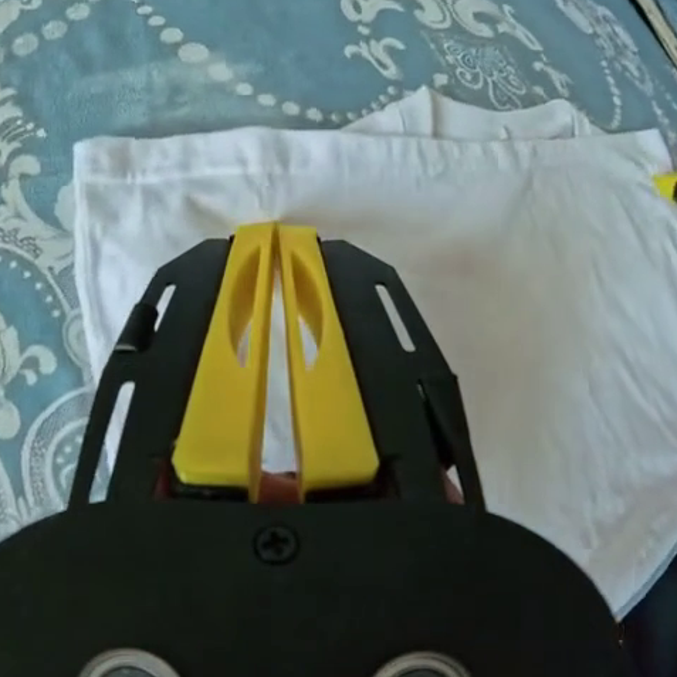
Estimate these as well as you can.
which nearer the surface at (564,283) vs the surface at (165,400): The surface at (165,400)
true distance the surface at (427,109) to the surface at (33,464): 29.9 centimeters
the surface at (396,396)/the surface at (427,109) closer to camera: The surface at (396,396)
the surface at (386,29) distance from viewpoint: 25.7 centimeters
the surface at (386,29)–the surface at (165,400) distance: 32.6 centimeters
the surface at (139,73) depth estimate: 18.2 centimeters
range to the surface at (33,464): 14.8 centimeters
